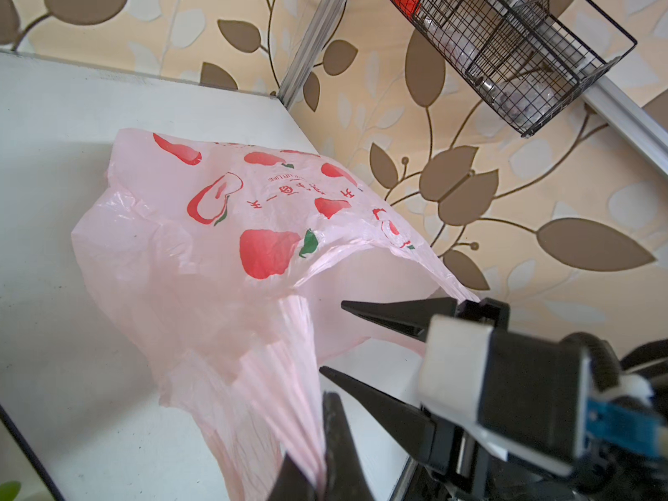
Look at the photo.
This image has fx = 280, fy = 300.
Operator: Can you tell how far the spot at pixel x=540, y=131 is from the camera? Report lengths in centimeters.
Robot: 49.3
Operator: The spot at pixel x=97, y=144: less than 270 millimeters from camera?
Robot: No
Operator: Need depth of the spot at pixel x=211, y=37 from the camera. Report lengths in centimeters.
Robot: 53.2
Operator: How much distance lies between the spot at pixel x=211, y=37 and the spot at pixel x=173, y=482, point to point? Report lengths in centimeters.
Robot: 65.2
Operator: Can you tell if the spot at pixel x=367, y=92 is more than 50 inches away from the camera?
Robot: No
